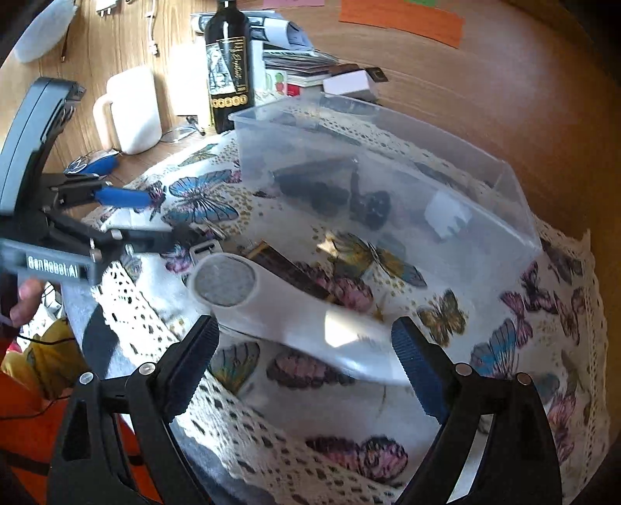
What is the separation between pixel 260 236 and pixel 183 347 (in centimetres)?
11.9

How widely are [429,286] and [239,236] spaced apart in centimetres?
15.1

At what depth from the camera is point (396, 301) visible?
0.501 ft

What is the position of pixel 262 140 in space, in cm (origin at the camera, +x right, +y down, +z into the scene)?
(-3.4, -9.4, 17.5)

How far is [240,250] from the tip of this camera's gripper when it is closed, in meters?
0.079

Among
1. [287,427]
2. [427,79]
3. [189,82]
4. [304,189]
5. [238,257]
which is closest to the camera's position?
[287,427]

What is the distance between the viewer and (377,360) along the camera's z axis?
107 millimetres

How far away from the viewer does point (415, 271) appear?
0.170m

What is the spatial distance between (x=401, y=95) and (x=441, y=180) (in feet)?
0.572

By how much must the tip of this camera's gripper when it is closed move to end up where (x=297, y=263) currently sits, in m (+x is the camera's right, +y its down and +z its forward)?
(-0.006, -0.032, 0.041)

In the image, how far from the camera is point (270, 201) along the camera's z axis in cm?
21.2

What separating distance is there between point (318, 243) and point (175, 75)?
43.6cm

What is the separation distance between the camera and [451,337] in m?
0.136

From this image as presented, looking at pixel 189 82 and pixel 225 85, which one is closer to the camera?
pixel 225 85

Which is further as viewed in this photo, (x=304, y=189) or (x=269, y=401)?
(x=304, y=189)

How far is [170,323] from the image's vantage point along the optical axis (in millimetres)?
131

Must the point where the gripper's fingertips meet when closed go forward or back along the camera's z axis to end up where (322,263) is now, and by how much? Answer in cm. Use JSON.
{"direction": "forward", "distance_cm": 4.2}

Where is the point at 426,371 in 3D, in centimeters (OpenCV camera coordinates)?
(4.3, 4.0, 7.0)

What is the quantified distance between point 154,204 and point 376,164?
207mm

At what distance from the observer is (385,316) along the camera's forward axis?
0.478 feet

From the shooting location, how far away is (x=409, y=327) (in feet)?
0.308

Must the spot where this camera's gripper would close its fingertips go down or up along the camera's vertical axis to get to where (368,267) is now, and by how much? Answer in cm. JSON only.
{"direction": "up", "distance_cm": 3.0}

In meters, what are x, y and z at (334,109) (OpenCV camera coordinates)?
(0.042, -0.210, 0.292)

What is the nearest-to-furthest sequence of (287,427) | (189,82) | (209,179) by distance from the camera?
1. (287,427)
2. (209,179)
3. (189,82)

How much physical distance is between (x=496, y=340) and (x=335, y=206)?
0.169 m

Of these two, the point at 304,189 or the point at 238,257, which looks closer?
the point at 238,257

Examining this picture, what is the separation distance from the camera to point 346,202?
0.176 m
